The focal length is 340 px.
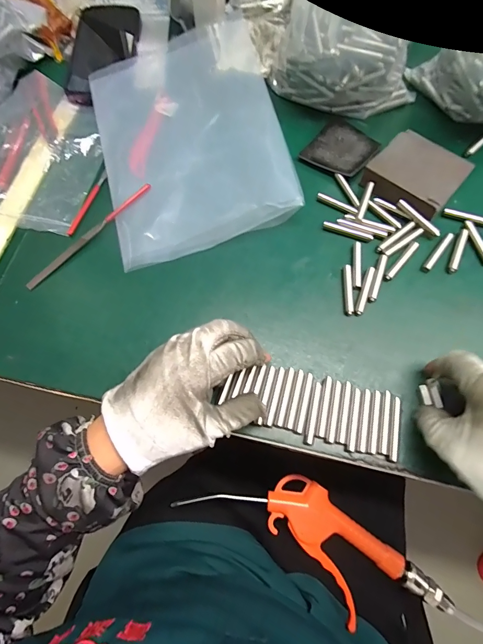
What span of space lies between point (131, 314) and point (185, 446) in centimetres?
14.7

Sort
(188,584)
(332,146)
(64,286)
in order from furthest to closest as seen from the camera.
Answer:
(332,146) → (64,286) → (188,584)

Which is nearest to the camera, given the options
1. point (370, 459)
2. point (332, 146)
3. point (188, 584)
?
point (370, 459)

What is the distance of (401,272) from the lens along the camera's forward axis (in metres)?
0.316

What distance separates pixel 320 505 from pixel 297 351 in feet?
0.580

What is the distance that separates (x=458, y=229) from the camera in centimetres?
33.0

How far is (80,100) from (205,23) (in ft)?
0.577

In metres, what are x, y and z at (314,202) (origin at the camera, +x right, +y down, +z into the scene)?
(0.075, -0.123, 0.347)

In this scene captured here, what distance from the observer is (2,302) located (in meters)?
0.325

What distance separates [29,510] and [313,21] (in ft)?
1.597

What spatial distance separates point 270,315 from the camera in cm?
31.0

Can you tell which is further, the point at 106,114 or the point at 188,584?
the point at 106,114

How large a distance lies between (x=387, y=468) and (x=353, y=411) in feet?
0.155

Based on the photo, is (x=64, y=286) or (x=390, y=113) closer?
(x=64, y=286)

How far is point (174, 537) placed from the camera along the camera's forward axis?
1.216 ft

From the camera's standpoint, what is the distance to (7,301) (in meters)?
0.325

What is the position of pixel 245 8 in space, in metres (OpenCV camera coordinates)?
(0.005, -0.388, 0.420)

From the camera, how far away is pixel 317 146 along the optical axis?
37.7 centimetres

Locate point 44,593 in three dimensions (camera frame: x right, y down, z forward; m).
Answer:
(-0.155, 0.214, 0.268)

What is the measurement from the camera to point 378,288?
309mm

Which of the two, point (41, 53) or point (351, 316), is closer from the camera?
point (351, 316)

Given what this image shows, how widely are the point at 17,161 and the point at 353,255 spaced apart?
1.252 feet

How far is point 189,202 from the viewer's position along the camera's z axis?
1.104 ft
